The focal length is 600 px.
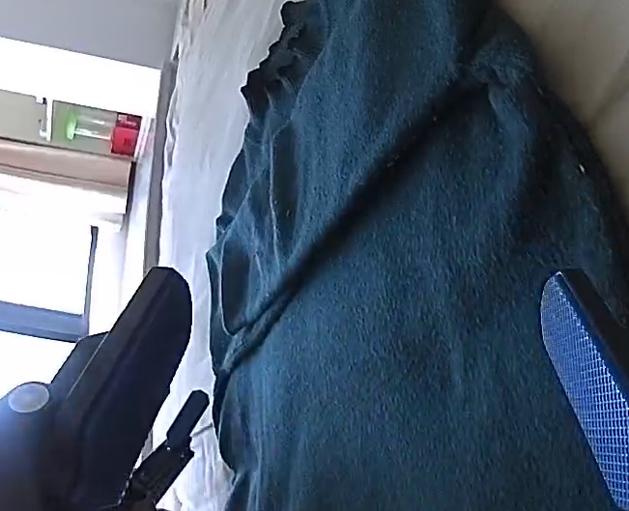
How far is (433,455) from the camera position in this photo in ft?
0.783

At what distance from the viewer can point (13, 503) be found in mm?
67

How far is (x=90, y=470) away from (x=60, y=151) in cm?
310.9

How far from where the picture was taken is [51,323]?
291.5 centimetres

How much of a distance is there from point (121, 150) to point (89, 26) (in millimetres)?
730

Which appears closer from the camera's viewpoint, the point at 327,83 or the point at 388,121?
the point at 388,121

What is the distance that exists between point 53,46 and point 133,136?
696 mm

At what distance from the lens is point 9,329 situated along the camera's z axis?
2815mm

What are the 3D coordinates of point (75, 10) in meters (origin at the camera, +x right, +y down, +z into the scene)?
(-1.069, -1.013, 2.329)

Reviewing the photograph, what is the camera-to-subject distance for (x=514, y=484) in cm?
18.9

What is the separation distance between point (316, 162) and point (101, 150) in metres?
2.829

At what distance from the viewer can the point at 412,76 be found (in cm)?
26.4

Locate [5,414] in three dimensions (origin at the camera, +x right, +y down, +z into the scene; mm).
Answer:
(-46, 26, 80)

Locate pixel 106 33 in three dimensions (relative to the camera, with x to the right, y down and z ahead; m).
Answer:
(-0.908, -0.905, 2.344)

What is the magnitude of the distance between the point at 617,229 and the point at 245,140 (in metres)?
0.450

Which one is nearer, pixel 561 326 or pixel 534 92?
pixel 561 326

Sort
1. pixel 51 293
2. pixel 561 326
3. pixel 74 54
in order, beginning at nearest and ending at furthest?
pixel 561 326
pixel 74 54
pixel 51 293

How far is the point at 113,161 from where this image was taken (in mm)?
2963

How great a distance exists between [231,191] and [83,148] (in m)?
2.602

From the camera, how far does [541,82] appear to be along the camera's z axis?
18.6 cm

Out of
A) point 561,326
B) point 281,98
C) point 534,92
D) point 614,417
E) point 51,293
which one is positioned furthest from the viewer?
point 51,293

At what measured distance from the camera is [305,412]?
0.374m

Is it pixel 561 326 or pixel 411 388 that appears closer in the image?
pixel 561 326
